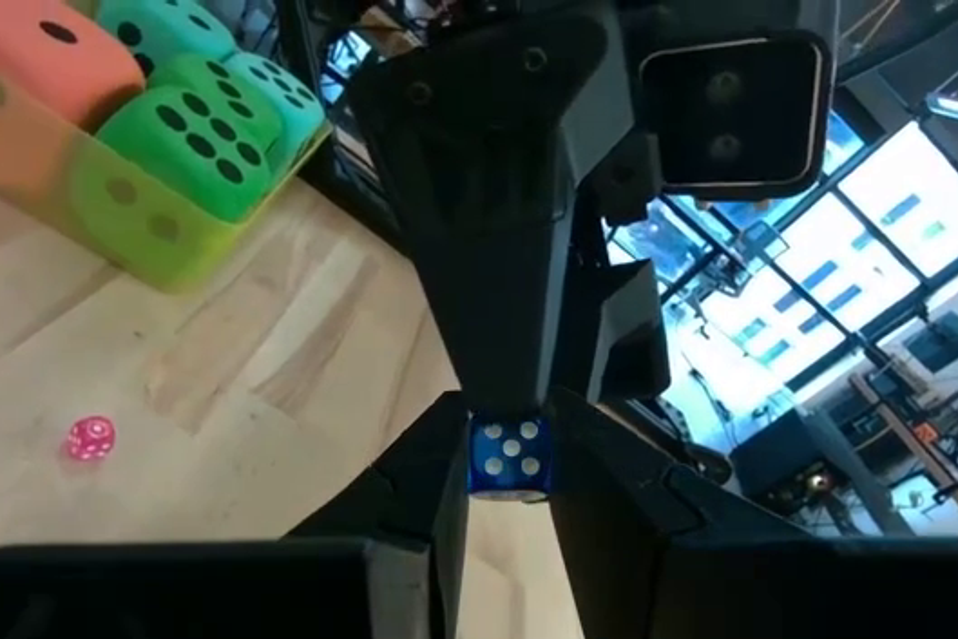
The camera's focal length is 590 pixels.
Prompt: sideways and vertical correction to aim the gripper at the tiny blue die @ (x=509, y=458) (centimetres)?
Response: left: 0.2 centimetres / down: 0.0 centimetres

